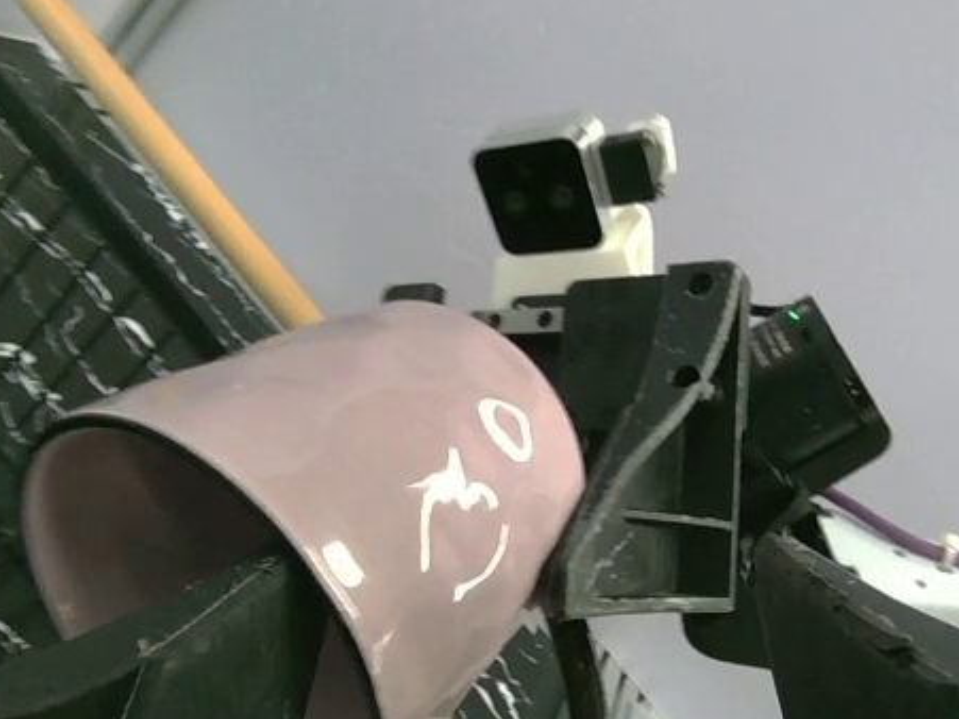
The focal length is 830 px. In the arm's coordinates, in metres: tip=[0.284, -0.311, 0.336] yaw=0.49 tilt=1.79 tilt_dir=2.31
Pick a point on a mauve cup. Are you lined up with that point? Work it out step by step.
Mauve cup: pixel (394, 441)
Going straight down, the gripper lands at: (490, 591)
Error right in the image ≈ -0.032 m
Error up in the image ≈ 0.006 m
Image right, in the arm's axes = (cos(yaw), sin(yaw)) = (cos(0.49), sin(0.49)) = (0.882, 0.471)
Image up, in the arm's axes = (-sin(yaw), cos(yaw)) = (-0.471, 0.882)
Move = error right × image right + error up × image up = -0.032 × (0.882, 0.471) + 0.006 × (-0.471, 0.882) = (-0.031, -0.010) m
New position = tip + move = (0.284, -0.311) + (-0.031, -0.010) = (0.253, -0.321) m
Length of the move = √((-0.031)² + (-0.010)²) = 0.033 m
Lined up (within 0.02 m)? 0.033 ≥ 0.02, so no
